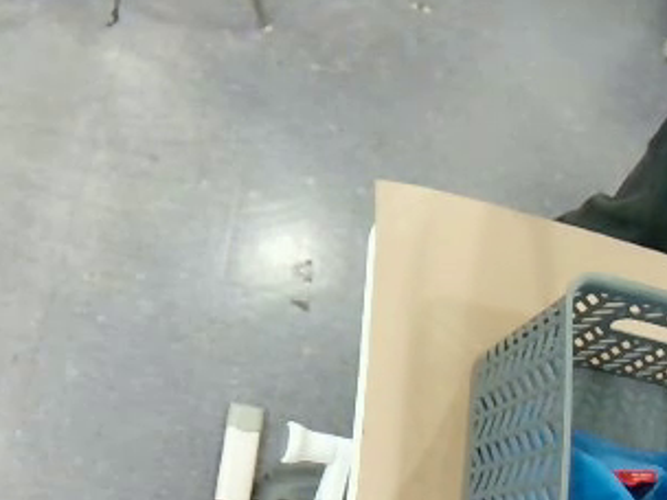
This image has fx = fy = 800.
1. Estimate depth: point (518, 308).
57 cm.
2. What's the camera's distance to point (154, 251)?
141 cm.
3. For this image, determine the depth of point (665, 88).
206 cm.
4. At what distance from the camera does point (536, 384) appear?
45 cm.
5. How far back from the lens is point (108, 297)?
135 cm.
6. Depth of point (328, 301) from the viewer?
148 cm.
